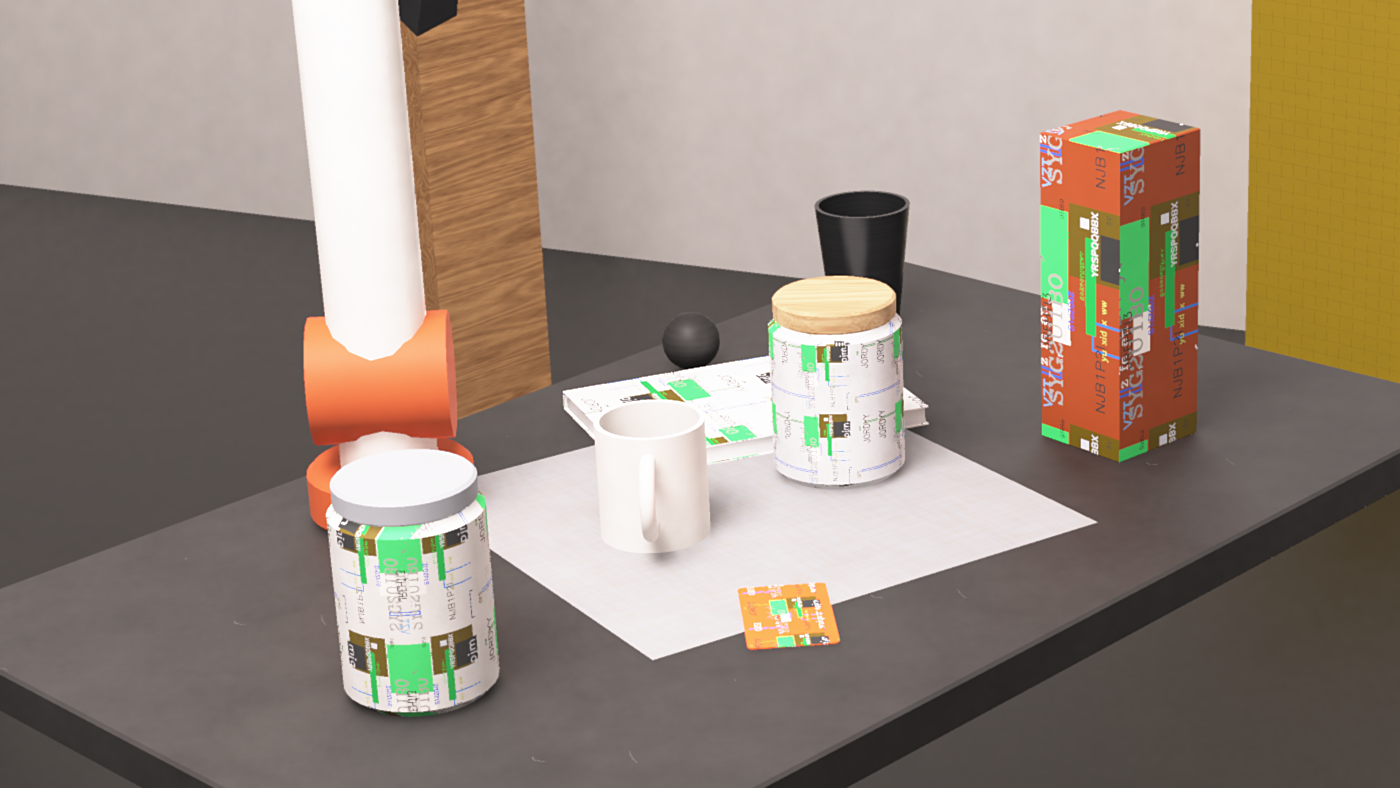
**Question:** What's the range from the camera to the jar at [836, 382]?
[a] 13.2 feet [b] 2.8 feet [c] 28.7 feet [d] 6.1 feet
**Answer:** [d]

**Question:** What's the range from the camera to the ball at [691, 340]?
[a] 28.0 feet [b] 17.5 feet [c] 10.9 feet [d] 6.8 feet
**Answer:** [d]

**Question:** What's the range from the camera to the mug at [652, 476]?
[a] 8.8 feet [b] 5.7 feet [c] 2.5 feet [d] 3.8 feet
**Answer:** [b]

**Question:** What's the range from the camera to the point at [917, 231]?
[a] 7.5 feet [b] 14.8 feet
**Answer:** [b]

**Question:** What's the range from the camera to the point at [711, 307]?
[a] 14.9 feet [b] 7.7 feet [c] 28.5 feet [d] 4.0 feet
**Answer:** [a]

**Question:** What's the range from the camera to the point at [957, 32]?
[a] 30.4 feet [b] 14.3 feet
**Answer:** [b]

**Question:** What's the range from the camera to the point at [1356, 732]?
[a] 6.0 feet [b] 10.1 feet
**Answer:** [b]

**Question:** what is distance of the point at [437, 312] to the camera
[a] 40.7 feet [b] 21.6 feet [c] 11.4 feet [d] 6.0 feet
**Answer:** [d]

